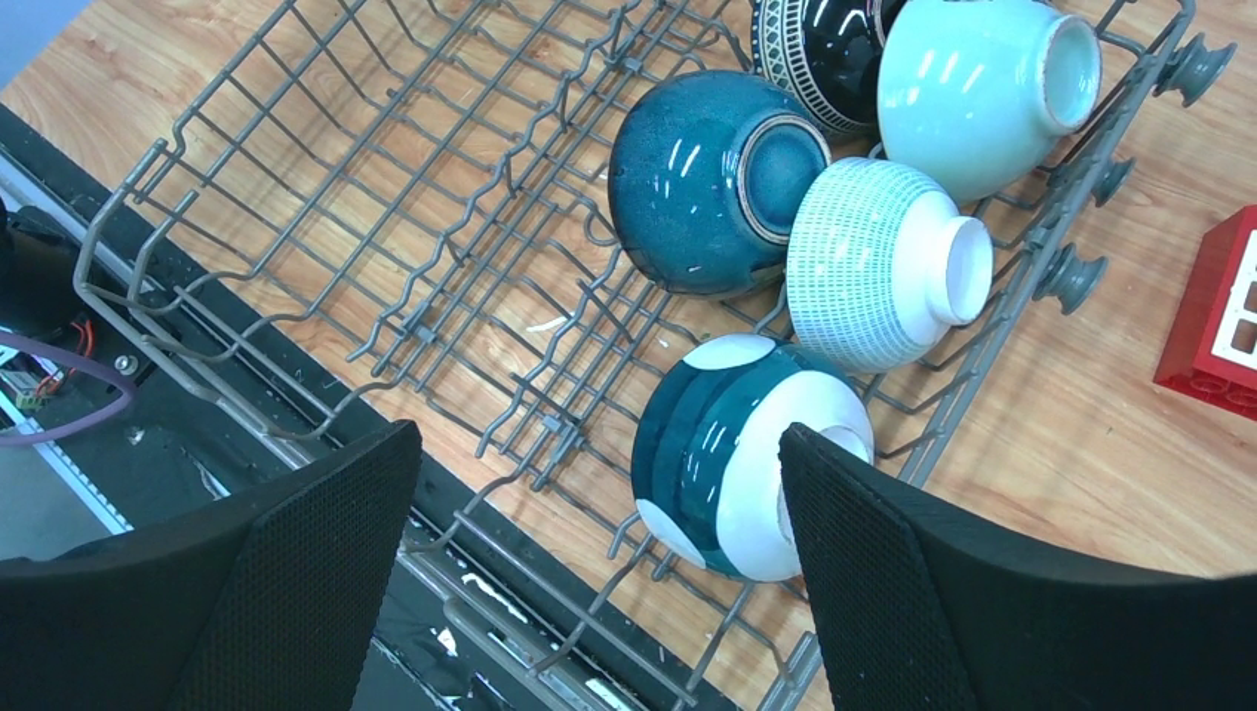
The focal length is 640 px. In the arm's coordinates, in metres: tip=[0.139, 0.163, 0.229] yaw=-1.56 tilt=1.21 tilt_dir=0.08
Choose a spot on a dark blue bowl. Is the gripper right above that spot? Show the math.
Dark blue bowl: at (718, 151)
Going straight down, the gripper lands at: (659, 496)
Error right in the image ≈ 0.032 m
Error up in the image ≈ 0.151 m
Image right, in the arm's axes = (cos(yaw), sin(yaw)) = (cos(-1.56), sin(-1.56)) = (0.011, -1.000)
Image up, in the arm's axes = (-sin(yaw), cos(yaw)) = (1.000, 0.011)
Move = error right × image right + error up × image up = 0.032 × (0.011, -1.000) + 0.151 × (1.000, 0.011) = (0.151, -0.030) m
New position = tip + move = (0.139, 0.163) + (0.151, -0.030) = (0.290, 0.133) m
Distance to move = √(0.151² + (-0.030)²) = 0.154 m
Lined up (within 0.02 m)? 0.154 ≥ 0.02, so no
